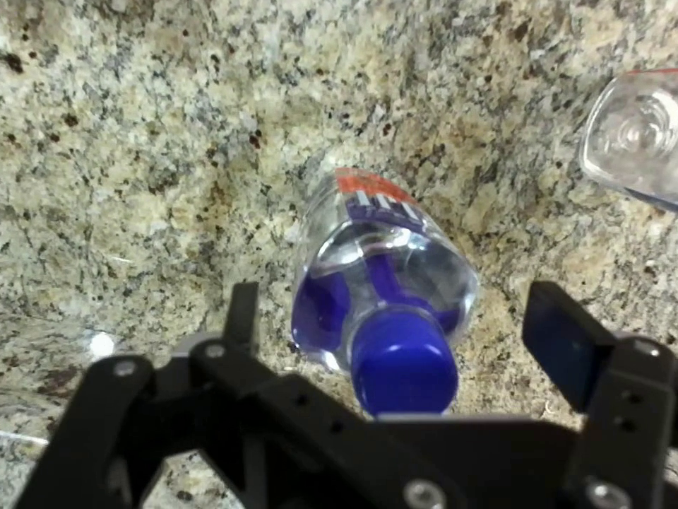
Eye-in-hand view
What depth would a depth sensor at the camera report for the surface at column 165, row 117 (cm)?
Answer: 29.1
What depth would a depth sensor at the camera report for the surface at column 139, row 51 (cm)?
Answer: 27.9
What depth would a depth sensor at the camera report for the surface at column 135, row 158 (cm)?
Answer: 29.7
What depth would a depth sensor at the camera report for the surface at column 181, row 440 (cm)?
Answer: 11.3
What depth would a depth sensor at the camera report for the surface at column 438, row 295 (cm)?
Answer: 17.2
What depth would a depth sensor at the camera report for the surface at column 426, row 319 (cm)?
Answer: 15.2
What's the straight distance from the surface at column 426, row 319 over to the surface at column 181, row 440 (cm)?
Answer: 7.5
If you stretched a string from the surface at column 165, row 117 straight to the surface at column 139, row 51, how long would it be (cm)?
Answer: 3.7
